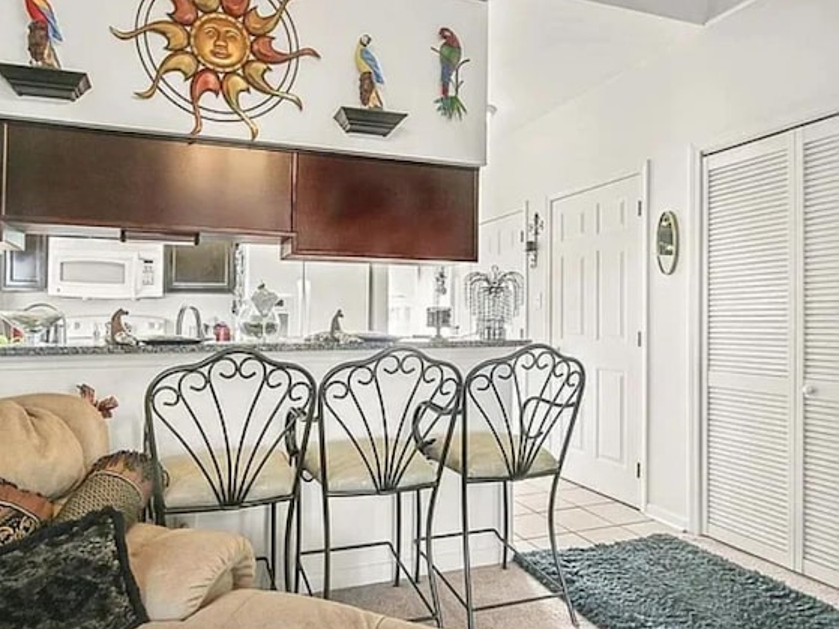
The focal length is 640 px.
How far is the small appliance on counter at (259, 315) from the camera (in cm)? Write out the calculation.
Edge pixels: (262, 282), (262, 340)
Real span ≈ 26.9 cm
Span in the image = 340 − 282 = 58 px
Distance from the camera = focal length × real span / span in the image = 640 × 26.9 / 58 = 296.8 cm
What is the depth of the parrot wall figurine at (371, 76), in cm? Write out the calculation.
Edge pixels: (365, 34), (374, 109)
Real span ≈ 35.1 cm
Span in the image = √((374 − 365)² + (109 − 34)²) = 76 px
Distance from the camera = focal length × real span / span in the image = 640 × 35.1 / 76 = 295.6 cm
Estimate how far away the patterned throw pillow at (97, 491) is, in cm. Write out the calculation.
Edge pixels: (62, 503), (148, 503)
Real span ≈ 25.0 cm
Span in the image = 148 − 62 = 86 px
Distance from the camera = focal length × real span / span in the image = 640 × 25.0 / 86 = 186.0 cm
